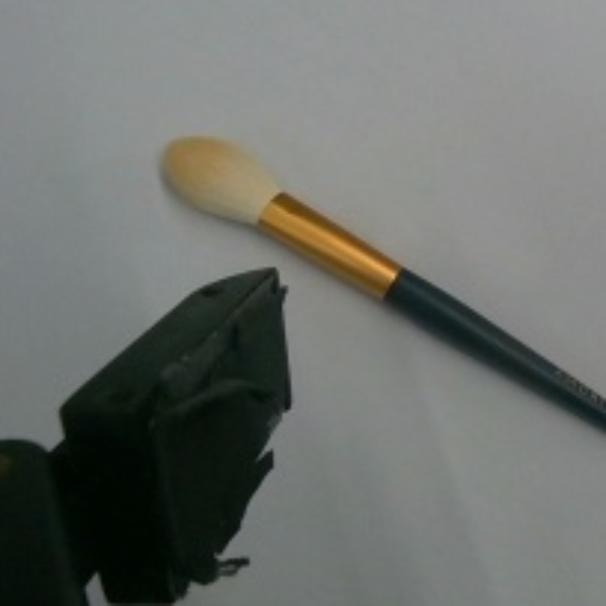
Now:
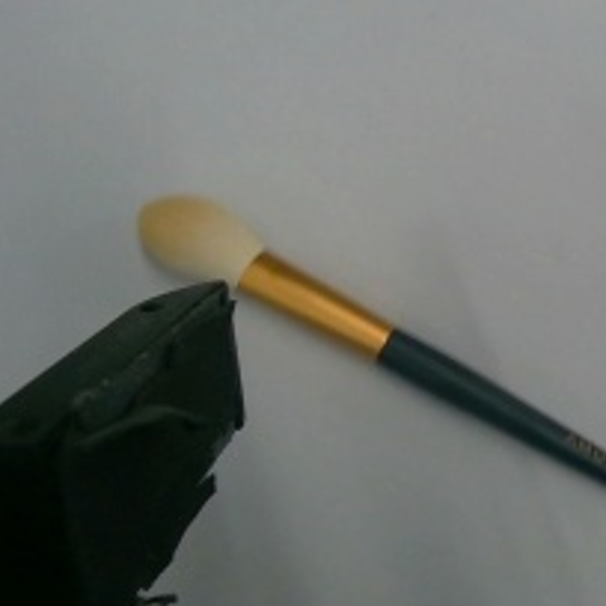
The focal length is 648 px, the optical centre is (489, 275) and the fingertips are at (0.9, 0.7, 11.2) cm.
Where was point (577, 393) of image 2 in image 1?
[562, 338]
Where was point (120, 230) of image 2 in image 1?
[141, 166]
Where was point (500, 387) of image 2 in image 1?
[496, 327]
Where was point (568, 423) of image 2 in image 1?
[555, 361]
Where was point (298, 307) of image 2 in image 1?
[312, 242]
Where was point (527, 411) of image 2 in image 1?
[519, 349]
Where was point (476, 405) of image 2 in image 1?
[474, 342]
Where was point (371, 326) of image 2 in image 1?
[381, 265]
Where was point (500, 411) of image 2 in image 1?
[495, 348]
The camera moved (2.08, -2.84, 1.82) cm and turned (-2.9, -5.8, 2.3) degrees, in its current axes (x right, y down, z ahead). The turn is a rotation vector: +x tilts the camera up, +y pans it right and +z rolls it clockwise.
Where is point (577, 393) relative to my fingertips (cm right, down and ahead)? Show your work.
In image 1: (562, 338)
Lens distortion: small
With the camera's turn undone = (562, 338) rotated by (2.9, 5.8, -2.3) degrees = (631, 301)
Parallax in y = 301 - 393 = -92 px
Pixels from centre = 301 - 275 = 26 px
Depth = (focal length * move down - pixels from centre * move ahead) / parallax = (648 * (-2.84) - 26 * 1.82) / (-92) = (-1840.32 - 47.32) / (-92) = -1887.64 / (-92) = 20.5 cm
Right of the camera = (x - centre x) * depth / focal length = (577 - 489) * 20.5 / 648 = 2.8 cm
Down from the camera = (y - centre y) * depth / focal length = (393 - 275) * 20.5 / 648 = 3.7 cm
Offset = (right, down, depth) - fingertips = (2.8, 3.7, 20.5) - (0.9, 0.7, 11.2) = (1.9, 3.0, 9.3) cm
If I closed now, would that point be between the fingertips? no
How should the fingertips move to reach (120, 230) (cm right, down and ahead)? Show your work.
In image 1: (141, 166)
Lens distortion: small
With the camera's turn undone = (141, 166) rotated by (2.9, 5.8, -2.3) degrees = (214, 150)
Parallax in x = 214 - 120 = 94 px
Pixels from centre = 214 - 489 = -275 px
Depth = (focal length * move right - pixels from centre * move ahead) / parallax = (648 * 2.08 - (-275) * 1.82) / 94 = (1347.84 - (-500.5)) / 94 = 1848.34 / 94 = 19.7 cm
Right of the camera = (x - centre x) * depth / focal length = (120 - 489) * 19.7 / 648 = -11.2 cm
Down from the camera = (y - centre y) * depth / focal length = (230 - 275) * 19.7 / 648 = -1.4 cm
Offset = (right, down, depth) - fingertips = (-11.2, -1.4, 19.7) - (0.9, 0.7, 11.2) = (-12.1, -2.1, 8.5) cm
If I closed now, would that point be between the fingertips? no
